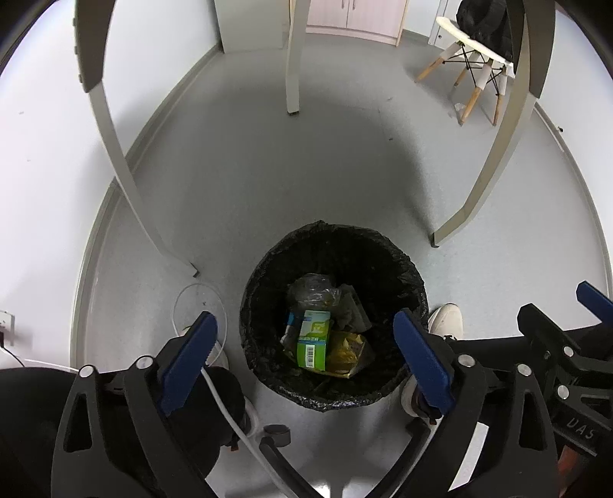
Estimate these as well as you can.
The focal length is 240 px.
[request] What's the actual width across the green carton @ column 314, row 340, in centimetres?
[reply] 5.0 cm.
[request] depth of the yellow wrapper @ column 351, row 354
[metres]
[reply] 0.357 m.
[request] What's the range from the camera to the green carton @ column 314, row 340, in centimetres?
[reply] 36.9 cm.
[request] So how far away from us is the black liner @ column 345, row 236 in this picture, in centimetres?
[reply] 34.2 cm.
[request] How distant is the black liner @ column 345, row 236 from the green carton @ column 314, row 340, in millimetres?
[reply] 176 mm.
